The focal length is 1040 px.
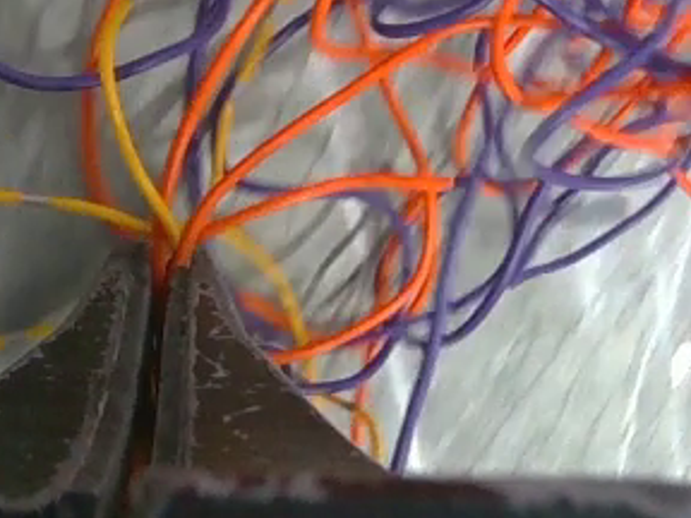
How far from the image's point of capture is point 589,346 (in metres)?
0.234

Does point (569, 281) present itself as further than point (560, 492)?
Yes

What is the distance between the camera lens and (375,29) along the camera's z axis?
16.6 centimetres

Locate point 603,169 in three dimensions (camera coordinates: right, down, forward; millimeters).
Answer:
(51, -19, 215)

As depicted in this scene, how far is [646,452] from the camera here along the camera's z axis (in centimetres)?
26.4

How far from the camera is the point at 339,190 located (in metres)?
0.173

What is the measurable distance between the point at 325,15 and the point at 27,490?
103 mm

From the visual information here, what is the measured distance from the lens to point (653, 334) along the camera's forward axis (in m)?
0.248

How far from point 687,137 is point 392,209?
76 mm

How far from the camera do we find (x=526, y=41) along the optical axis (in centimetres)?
18.4

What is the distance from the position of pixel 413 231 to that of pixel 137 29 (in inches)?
2.66

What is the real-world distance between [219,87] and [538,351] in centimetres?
10.2

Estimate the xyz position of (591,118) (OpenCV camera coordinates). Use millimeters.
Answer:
(46, -27, 202)

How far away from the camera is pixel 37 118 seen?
0.446 ft

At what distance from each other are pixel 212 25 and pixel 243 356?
64 mm

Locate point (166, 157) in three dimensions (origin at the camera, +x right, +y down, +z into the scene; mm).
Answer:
(-26, -15, 150)

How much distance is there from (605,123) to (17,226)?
116mm

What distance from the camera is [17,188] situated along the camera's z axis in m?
0.138

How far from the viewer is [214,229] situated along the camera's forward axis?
0.515 feet
